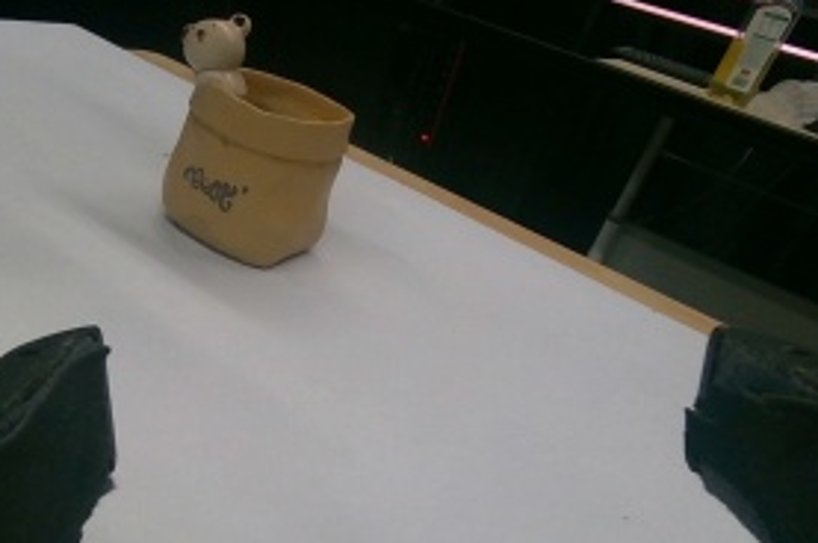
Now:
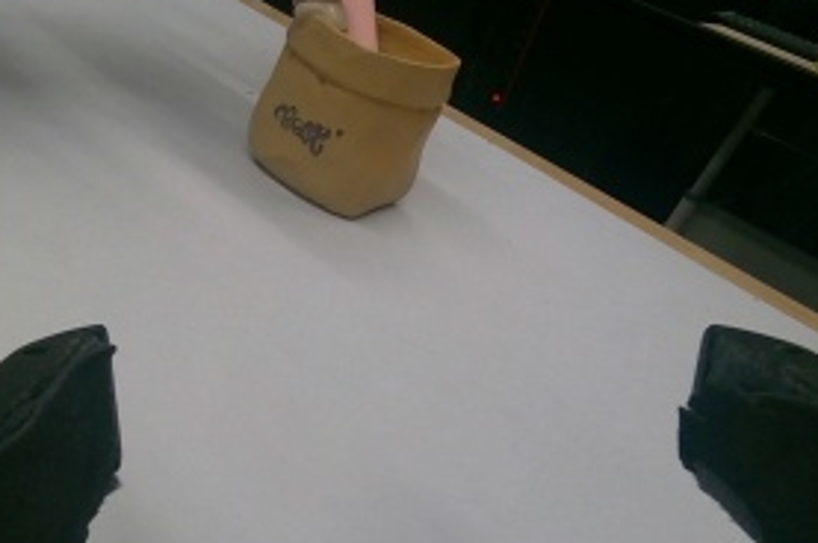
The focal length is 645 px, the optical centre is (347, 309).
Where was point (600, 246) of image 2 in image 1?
[509, 275]
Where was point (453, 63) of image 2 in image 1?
[347, 119]
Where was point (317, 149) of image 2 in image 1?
[226, 205]
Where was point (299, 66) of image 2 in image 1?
[202, 131]
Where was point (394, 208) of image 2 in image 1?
[308, 255]
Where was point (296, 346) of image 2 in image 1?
[211, 396]
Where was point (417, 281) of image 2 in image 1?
[331, 323]
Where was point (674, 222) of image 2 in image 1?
[600, 243]
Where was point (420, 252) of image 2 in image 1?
[334, 295]
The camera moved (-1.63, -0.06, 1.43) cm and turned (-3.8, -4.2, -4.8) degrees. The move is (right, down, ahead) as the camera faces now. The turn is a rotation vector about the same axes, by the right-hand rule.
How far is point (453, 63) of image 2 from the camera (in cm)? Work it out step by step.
Match in image 1: (347, 119)
Lens distortion: small
Corrected for the turn = (347, 119) rotated by (3.8, 4.2, 4.8) degrees = (413, 73)
Disparity in x = 413 - 453 = -40 px
Pixels from centre = 413 - 347 = 66 px
Depth = (focal length * move right - pixels from centre * move ahead) / disparity = (645 * (-1.63) - 66 * 1.43) / (-40) = (-1051.35 - 94.38) / (-40) = -1145.73 / (-40) = 28.6 cm
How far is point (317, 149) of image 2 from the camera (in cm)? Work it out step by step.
Match in image 1: (226, 205)
Lens distortion: small
Corrected for the turn = (226, 205) rotated by (3.8, 4.2, 4.8) degrees = (284, 154)
Disparity in x = 284 - 317 = -33 px
Pixels from centre = 284 - 347 = -63 px
Depth = (focal length * move right - pixels from centre * move ahead) / disparity = (645 * (-1.63) - (-63) * 1.43) / (-33) = (-1051.35 - (-90.09)) / (-33) = -961.26 / (-33) = 29.1 cm
